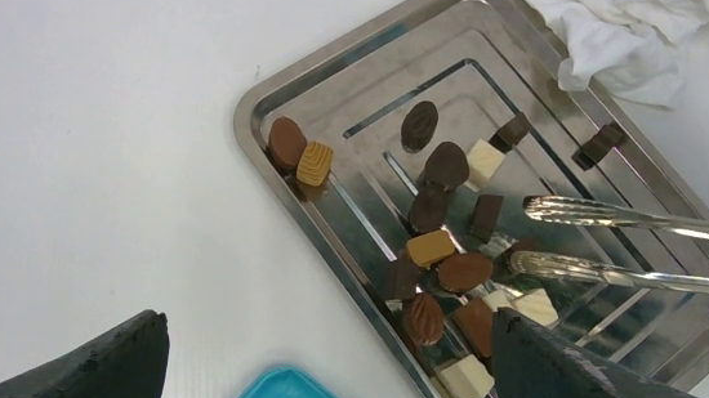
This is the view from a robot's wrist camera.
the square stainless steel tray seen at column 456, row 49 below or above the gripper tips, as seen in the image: above
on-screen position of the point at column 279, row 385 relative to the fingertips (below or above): below
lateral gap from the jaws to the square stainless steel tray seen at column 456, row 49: 10.1 centimeters right
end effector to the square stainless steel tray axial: 32.0 centimeters
